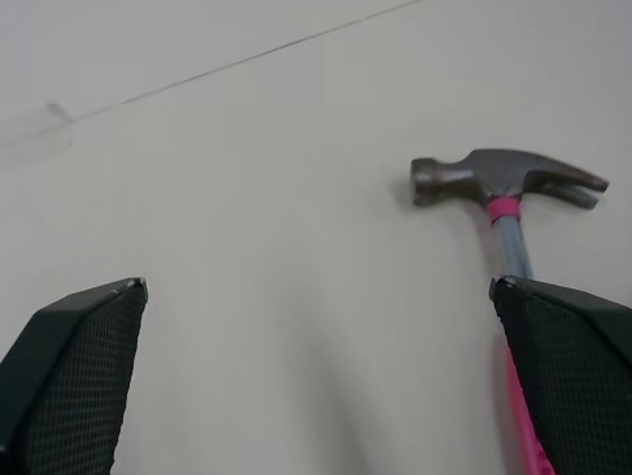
1. Guess how far the spot at 210,80 is from the lens.
(a) 53.5 centimeters
(b) 26.9 centimeters
(c) 13.6 centimeters
(b)
2. how far away is the spot at 266,327 from the camera in this shot
(a) 39.1 centimeters
(b) 79.0 centimeters
(c) 19.3 centimeters
(c)
3. Quick one: depth of the spot at 502,457?
(a) 4.7 centimeters
(b) 16.3 centimeters
(c) 7.1 centimeters
(d) 10.8 centimeters
(b)
4. Report the depth value at the spot at 106,431.
(a) 71.2 centimeters
(b) 7.8 centimeters
(c) 34.0 centimeters
(d) 16.3 centimeters
(b)
5. Not the pixel distance, the real one: how far is the spot at 255,339 from the spot at 255,307?
(a) 1.3 centimeters
(b) 2.4 centimeters
(c) 4.5 centimeters
(a)
